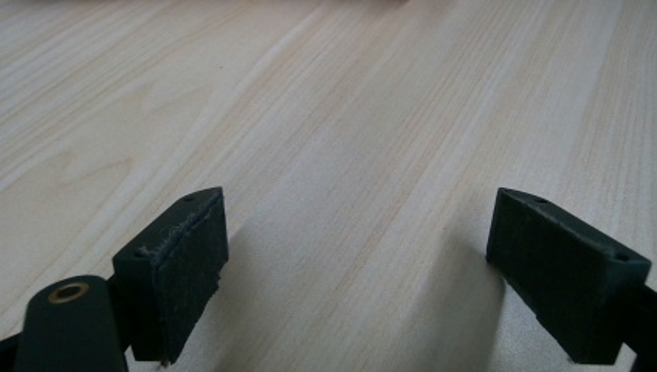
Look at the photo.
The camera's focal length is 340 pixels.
**How far does the camera sit from the spot at pixel (381, 292)?
Options: 0.19 m | 0.05 m | 0.10 m**
0.10 m

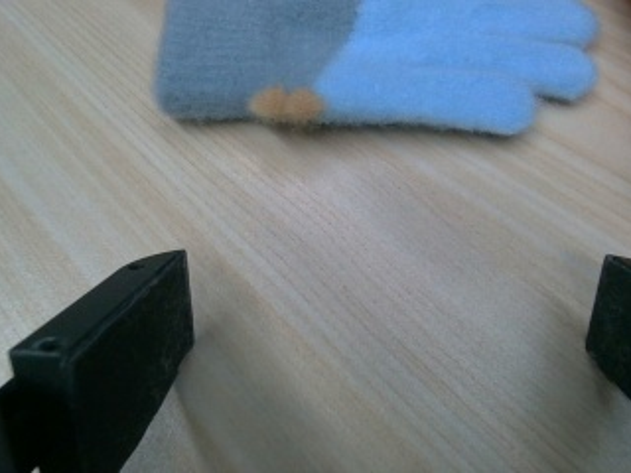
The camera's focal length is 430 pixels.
**How far does the camera sit from the spot at pixel (594, 52)?
Options: 1.45 m | 0.66 m | 0.30 m | 0.14 m**
0.14 m

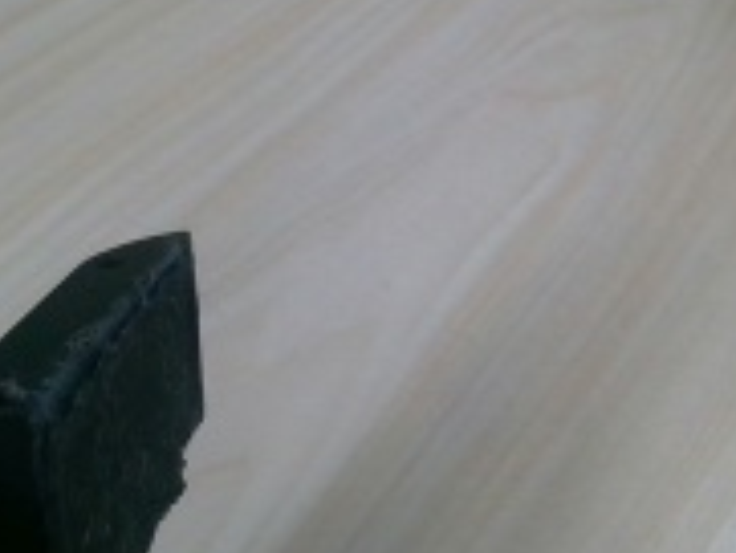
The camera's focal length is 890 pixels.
**How far does the camera sit from the spot at pixel (701, 201)?
Options: 0.13 m | 0.39 m | 0.23 m**
0.23 m

